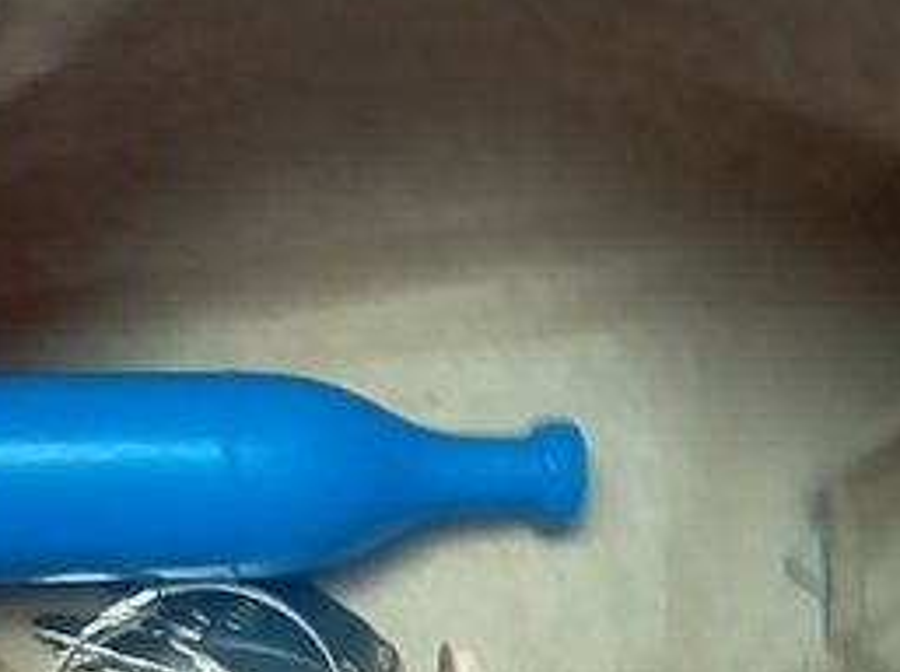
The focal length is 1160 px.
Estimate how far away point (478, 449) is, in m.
0.189
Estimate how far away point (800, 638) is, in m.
0.184
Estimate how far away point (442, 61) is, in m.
0.180
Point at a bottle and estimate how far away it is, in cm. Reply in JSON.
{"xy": [1, 477], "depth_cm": 17.3}
